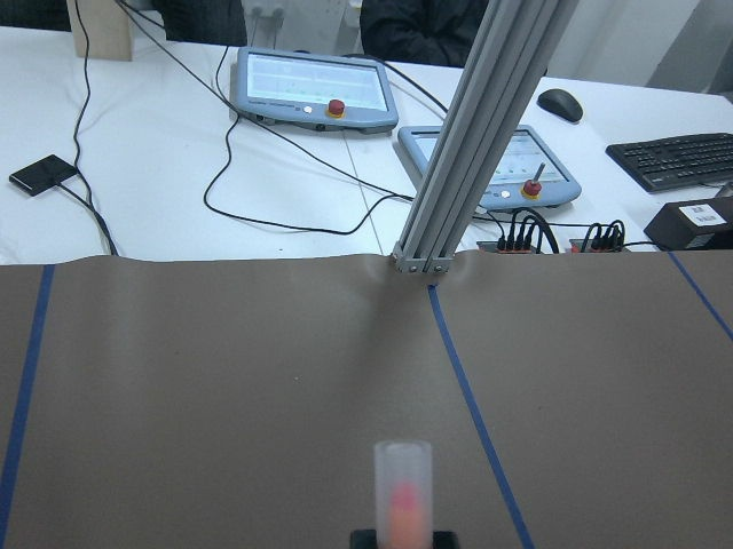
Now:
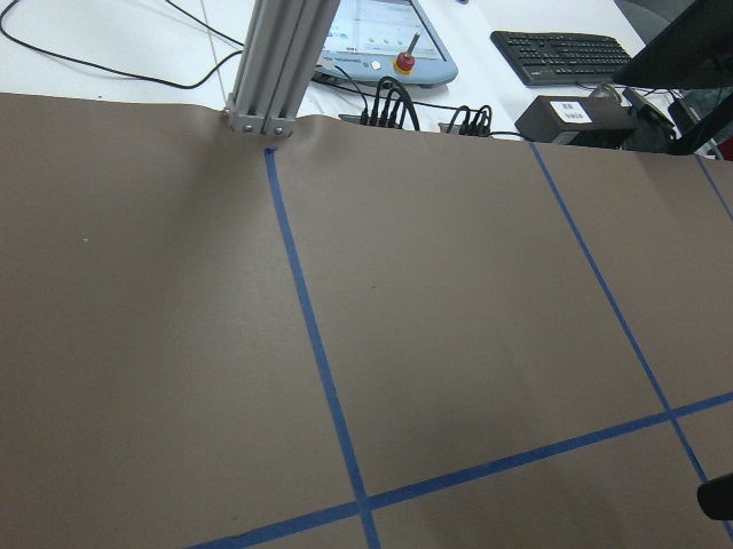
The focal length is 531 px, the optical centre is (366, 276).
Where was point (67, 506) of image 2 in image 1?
out of view
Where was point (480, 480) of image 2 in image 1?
out of view
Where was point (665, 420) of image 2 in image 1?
out of view
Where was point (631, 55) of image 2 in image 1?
out of view
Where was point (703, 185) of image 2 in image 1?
out of view
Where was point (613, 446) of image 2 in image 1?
out of view
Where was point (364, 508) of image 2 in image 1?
out of view
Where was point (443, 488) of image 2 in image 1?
out of view
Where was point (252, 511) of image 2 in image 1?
out of view
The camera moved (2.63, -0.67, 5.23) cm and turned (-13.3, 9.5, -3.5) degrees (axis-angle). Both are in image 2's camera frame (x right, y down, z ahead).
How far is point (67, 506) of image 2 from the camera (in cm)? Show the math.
Same point in image 1: out of view, so can't triangulate
Depth by eye ≈ 34.4 cm
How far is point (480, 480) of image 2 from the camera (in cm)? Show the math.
Same point in image 1: out of view, so can't triangulate
Depth by eye ≈ 46.3 cm
